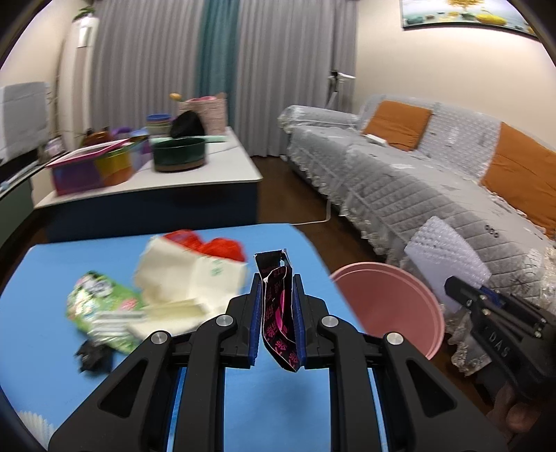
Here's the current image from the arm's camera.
distance from camera to the blue table located at <270, 410>? Give it in cm. A rough figure will do.
about 15 centimetres
distance from camera to the red plastic bag located at <212, 245>? Give it in cm. A rough figure will do.
about 27 centimetres
distance from camera to the cream paper bag located at <188, 281>? Give it in cm. A rough figure will do.
about 25 centimetres
distance from camera to the green panda packet located at <100, 299>? Give it in cm. A rough figure will do.
about 20 centimetres
